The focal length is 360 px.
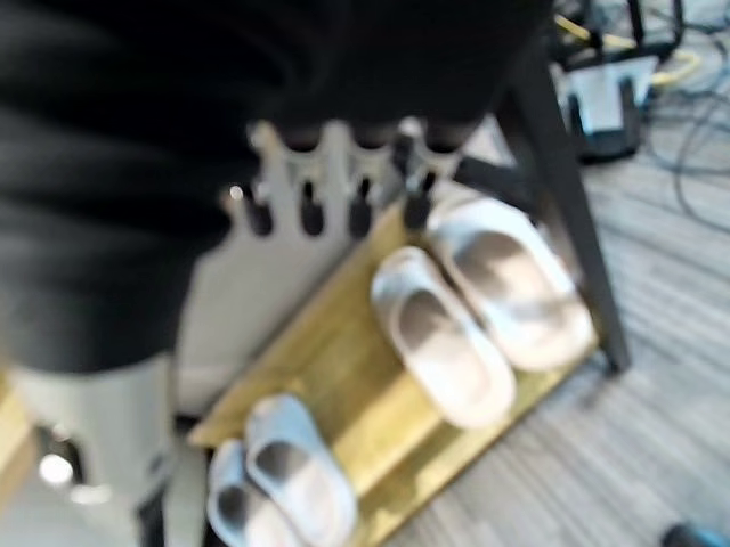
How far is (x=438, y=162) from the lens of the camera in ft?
0.384

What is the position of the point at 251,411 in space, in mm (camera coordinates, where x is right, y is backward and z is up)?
(-165, -623, -209)

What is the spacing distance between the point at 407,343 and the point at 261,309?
249 millimetres

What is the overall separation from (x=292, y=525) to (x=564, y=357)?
0.393 meters

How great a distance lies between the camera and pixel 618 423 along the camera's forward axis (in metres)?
0.563

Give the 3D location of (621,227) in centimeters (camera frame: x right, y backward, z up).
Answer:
(51.9, -68.5, 12.1)

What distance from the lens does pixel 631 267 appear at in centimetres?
64.4

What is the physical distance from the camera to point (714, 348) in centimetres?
52.5

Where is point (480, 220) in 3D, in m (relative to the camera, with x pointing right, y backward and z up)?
(0.166, -0.448, 0.088)

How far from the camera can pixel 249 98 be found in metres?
0.059

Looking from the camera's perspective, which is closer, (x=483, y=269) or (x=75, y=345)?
(x=75, y=345)

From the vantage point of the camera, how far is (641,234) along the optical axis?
657 mm

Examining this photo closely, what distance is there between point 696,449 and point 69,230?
0.721 metres

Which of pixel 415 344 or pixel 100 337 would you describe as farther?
pixel 415 344

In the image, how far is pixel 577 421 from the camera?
0.600 m

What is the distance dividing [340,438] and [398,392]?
0.115 m

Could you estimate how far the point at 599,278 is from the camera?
33.9 cm

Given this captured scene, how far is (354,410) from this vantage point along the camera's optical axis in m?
0.537

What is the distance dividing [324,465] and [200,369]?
258 mm

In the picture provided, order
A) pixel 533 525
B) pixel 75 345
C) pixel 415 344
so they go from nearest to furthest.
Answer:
pixel 75 345 → pixel 415 344 → pixel 533 525

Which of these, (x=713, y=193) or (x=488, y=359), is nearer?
(x=488, y=359)

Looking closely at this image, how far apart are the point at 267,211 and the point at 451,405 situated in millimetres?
352

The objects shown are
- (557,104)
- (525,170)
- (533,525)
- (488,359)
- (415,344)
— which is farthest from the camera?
(533,525)
